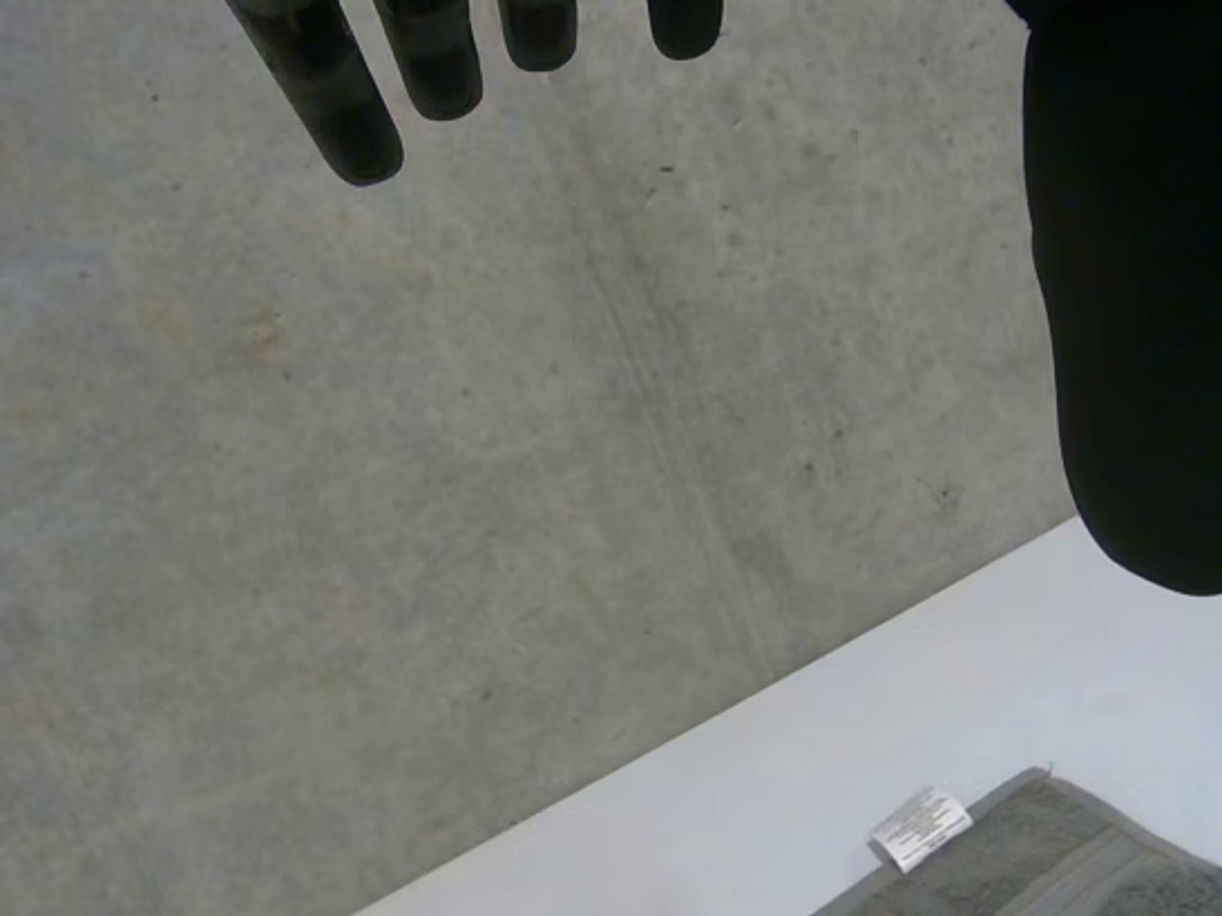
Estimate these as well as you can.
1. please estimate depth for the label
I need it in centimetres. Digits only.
45.2
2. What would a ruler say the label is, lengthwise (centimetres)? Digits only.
4.9
